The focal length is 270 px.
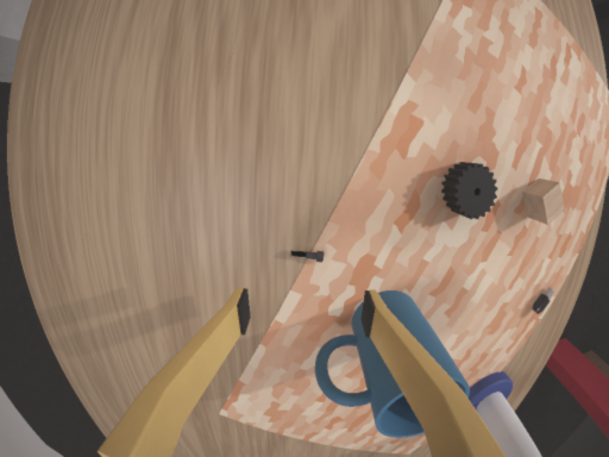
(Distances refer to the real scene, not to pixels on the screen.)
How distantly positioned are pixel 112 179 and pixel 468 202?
0.313 meters

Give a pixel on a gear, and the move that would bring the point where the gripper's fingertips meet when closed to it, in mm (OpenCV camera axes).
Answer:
[464,189], offset (125, -74, 36)

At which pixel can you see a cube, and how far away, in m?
(544, 200), 0.177 m

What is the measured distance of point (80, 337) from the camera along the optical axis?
0.855 ft

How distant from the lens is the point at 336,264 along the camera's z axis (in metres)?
0.225

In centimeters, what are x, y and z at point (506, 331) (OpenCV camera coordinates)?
(25.1, 12.8, 25.1)

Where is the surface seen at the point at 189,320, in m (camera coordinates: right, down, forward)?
(-0.116, 0.093, 0.244)

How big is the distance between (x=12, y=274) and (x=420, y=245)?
7.091 feet

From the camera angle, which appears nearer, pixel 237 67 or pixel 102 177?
pixel 237 67

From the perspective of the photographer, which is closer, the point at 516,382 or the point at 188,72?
the point at 188,72

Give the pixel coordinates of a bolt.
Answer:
[308, 255]

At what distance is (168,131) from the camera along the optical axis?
195mm

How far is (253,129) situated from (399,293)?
18.7cm

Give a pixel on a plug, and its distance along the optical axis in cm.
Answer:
(542,301), 22.6 cm

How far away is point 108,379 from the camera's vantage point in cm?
28.0

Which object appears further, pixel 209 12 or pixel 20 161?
pixel 20 161

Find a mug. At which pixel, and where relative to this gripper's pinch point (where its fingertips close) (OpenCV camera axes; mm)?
[377, 371], offset (48, 51, 8)

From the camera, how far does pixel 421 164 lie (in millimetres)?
202

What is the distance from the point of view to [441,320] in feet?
0.796

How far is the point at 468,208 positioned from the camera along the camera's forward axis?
0.615 feet

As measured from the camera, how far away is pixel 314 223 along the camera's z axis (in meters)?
0.216

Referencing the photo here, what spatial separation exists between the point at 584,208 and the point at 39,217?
683mm
